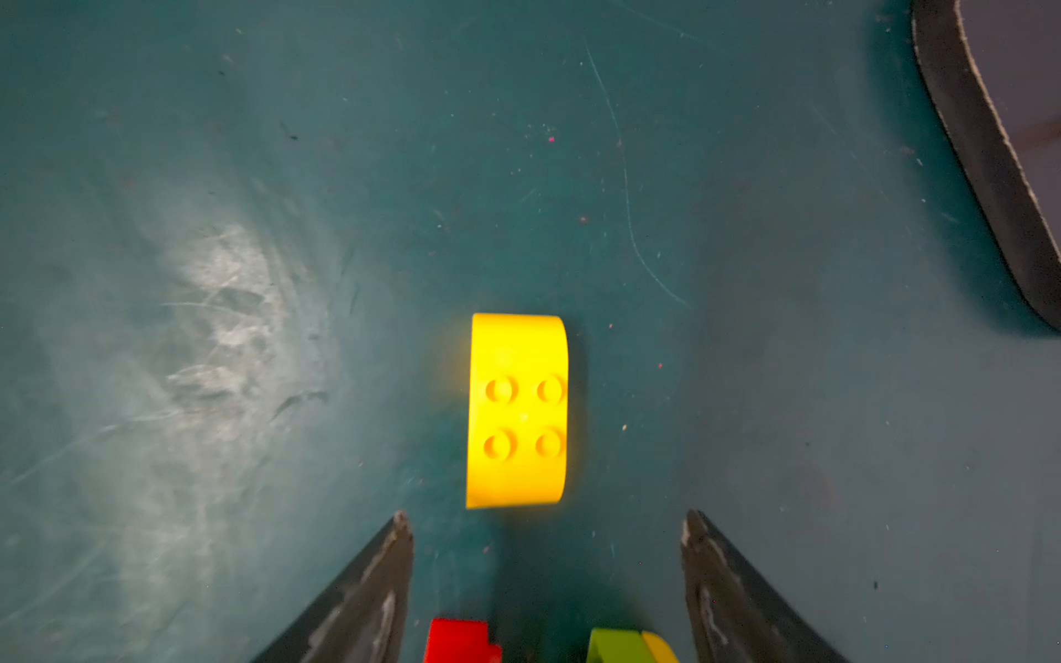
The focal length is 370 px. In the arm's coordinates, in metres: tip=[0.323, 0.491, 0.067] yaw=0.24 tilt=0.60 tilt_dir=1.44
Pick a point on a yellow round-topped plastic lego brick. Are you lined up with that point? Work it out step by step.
Yellow round-topped plastic lego brick: pixel (516, 409)
Going straight down, the gripper lands at: (522, 503)
Offset right in the image: about -0.004 m
Offset up in the image: about 0.028 m
Image right, in the arm's axes = (cos(yaw), sin(yaw)) = (cos(0.24), sin(0.24)) = (0.971, 0.238)
Image up, in the arm's axes = (-sin(yaw), cos(yaw)) = (-0.238, 0.971)
Move = offset right * image right + offset up * image up = -0.004 * (0.971, 0.238) + 0.028 * (-0.238, 0.971) = (-0.011, 0.026) m
Goal = tip + move = (0.323, 0.491) + (-0.011, 0.026) = (0.312, 0.517) m
Length of the move = sqrt((-0.011)^2 + 0.026^2) = 0.028 m
Lined up (within 0.02 m)? 0.028 >= 0.02, so no
